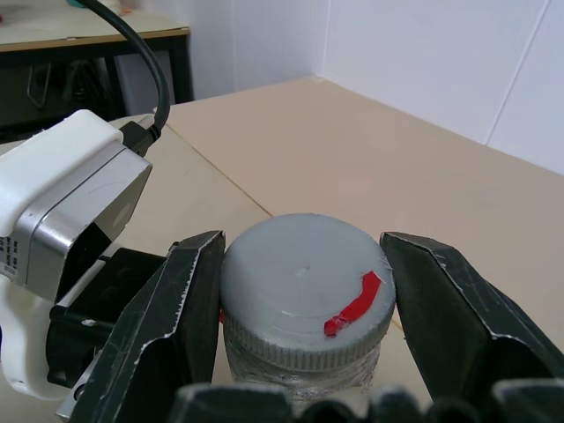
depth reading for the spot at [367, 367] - 3.4 inches
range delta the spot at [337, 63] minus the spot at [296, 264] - 26.8 inches
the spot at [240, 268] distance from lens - 3.5 inches
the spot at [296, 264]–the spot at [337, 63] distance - 30.4 inches
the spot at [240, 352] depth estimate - 3.3 inches
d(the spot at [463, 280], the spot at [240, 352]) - 2.1 inches
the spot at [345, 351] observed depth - 2.9 inches
